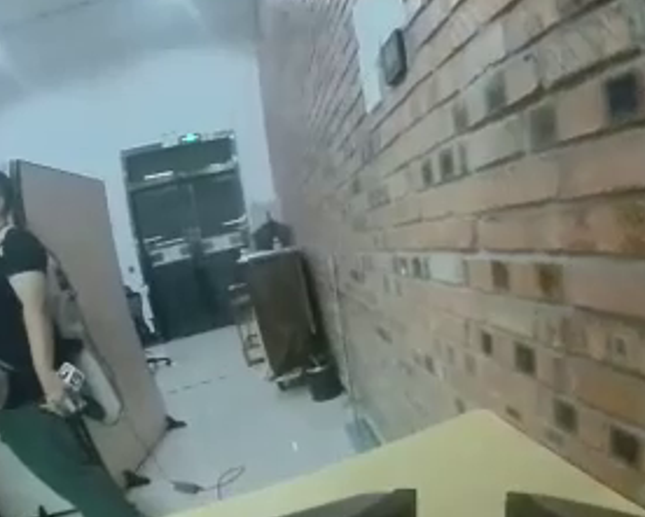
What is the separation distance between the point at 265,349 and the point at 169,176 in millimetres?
3658

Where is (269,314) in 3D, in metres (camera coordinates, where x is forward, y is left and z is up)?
(2.695, 0.391, -0.401)

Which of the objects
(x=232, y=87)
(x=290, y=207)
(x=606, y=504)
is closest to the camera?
(x=606, y=504)

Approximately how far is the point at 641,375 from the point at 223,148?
576.6 centimetres

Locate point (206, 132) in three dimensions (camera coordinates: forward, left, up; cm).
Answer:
(528.1, 168.3, 177.2)

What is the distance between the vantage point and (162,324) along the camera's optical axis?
208.91 inches

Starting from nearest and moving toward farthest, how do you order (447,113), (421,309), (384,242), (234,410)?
(447,113) → (421,309) → (384,242) → (234,410)

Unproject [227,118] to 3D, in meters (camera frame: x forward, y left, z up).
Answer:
(5.312, 1.409, 1.986)

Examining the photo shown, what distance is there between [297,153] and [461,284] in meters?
1.95

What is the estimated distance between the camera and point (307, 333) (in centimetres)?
277.2

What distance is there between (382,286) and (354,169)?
0.37 metres

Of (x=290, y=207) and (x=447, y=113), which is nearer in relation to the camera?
(x=447, y=113)

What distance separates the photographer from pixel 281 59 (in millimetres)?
2577

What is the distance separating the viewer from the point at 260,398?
279.7 centimetres

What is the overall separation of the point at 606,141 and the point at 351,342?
1589 mm

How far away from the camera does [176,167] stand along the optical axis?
5.36 meters

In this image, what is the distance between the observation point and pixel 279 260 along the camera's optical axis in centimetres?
279.3

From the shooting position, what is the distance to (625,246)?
242 millimetres

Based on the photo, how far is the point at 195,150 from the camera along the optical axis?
5386 millimetres

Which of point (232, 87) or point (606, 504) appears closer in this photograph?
point (606, 504)

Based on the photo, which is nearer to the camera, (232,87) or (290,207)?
(290,207)

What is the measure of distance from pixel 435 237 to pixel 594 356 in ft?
1.27

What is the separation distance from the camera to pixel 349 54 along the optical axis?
99.5cm
